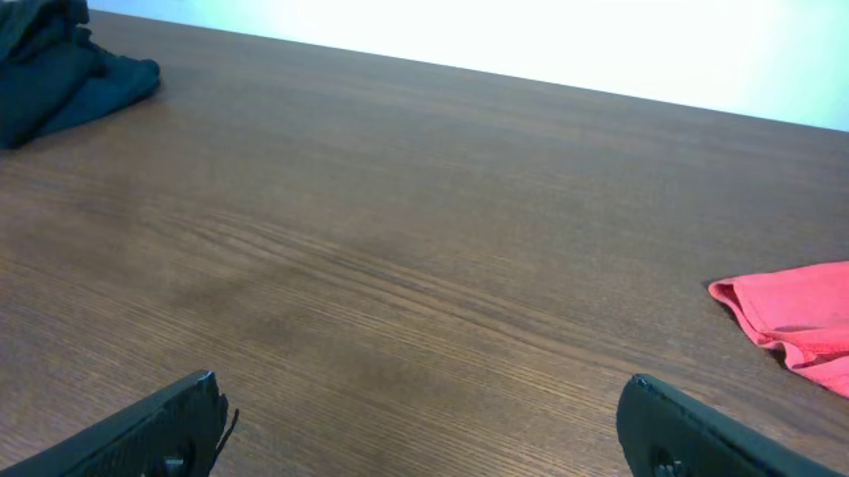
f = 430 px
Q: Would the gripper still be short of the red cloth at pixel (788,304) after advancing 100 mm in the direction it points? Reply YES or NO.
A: YES
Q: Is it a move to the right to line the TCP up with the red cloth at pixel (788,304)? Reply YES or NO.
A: YES
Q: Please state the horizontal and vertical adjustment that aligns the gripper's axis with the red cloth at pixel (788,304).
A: 253 mm right and 93 mm down
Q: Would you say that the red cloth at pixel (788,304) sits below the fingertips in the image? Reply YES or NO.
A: NO
